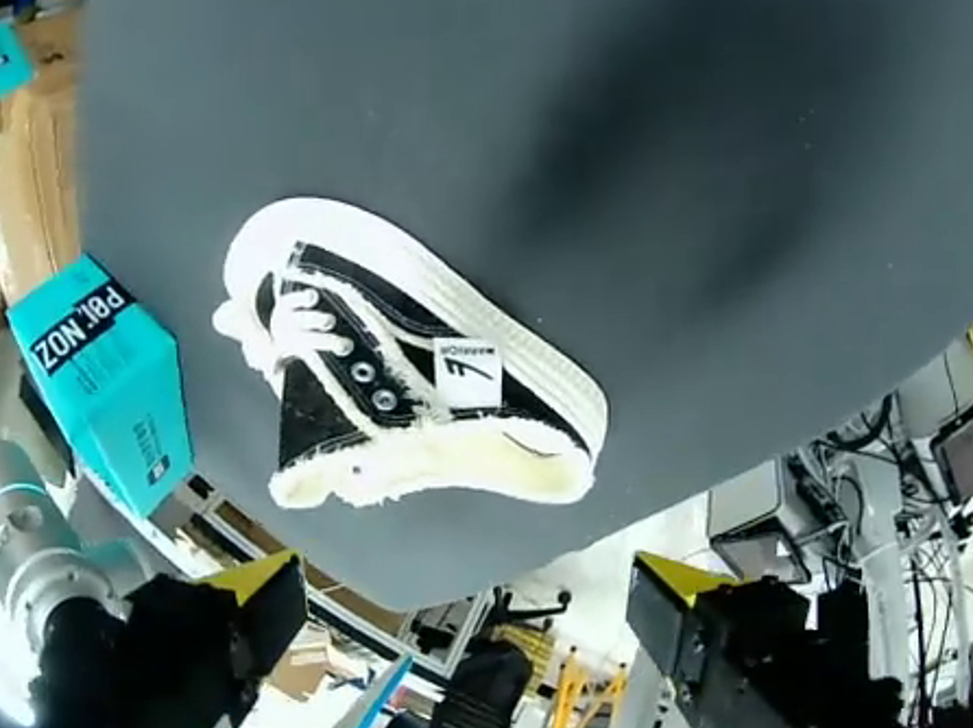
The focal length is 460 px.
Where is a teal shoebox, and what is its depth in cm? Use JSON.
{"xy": [103, 362], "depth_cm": 39.3}
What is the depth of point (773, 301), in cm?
18.1
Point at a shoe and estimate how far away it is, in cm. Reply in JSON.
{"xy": [413, 389], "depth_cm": 21.1}
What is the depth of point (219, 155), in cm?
26.6
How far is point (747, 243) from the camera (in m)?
0.172
